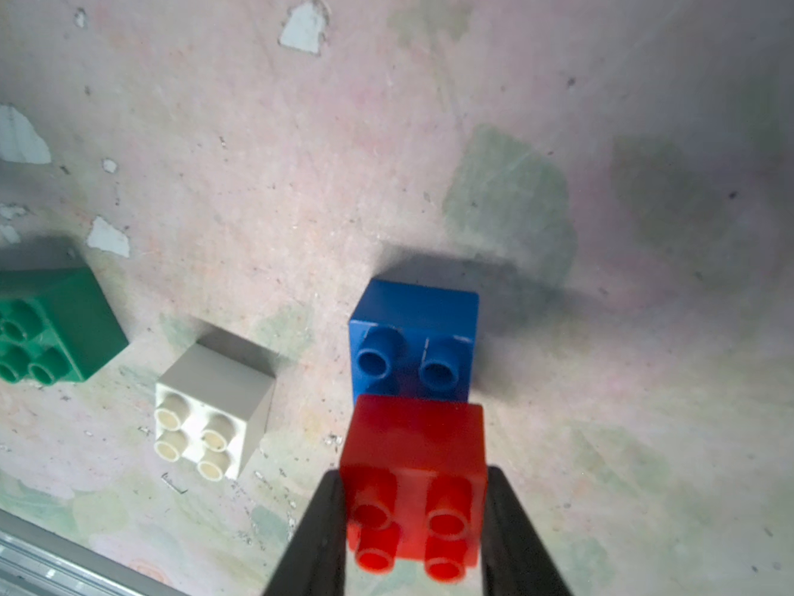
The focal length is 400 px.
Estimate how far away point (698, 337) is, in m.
0.104
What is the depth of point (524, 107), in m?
0.091
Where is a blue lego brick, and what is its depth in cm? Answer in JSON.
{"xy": [411, 323], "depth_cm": 9.8}
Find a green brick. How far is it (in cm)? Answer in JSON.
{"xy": [10, 325], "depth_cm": 12.8}
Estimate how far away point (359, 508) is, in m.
0.087
